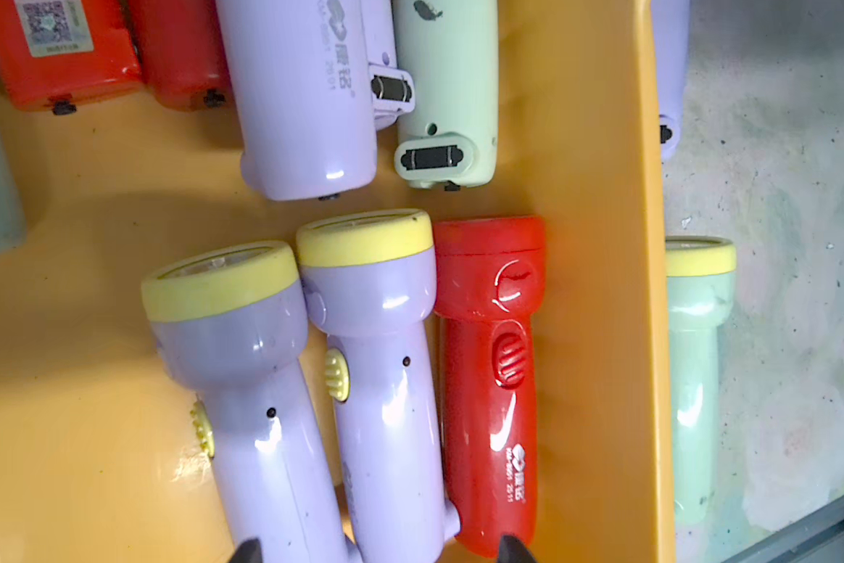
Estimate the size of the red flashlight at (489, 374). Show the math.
Real size ≈ 11.7 cm
Endpoints: (489, 218), (489, 557)
Apparent size = 557 - 218 = 339 px
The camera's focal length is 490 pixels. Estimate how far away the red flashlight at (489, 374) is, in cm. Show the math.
Distance from the camera = focal length · real size / apparent size = 490 · 11.7 / 339 = 16.9 cm
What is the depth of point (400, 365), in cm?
15.8
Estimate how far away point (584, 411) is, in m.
0.176
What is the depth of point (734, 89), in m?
0.252
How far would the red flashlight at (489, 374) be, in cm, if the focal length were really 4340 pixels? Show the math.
Distance from the camera = focal length · real size / apparent size = 4340 · 11.7 / 339 = 149.8 cm
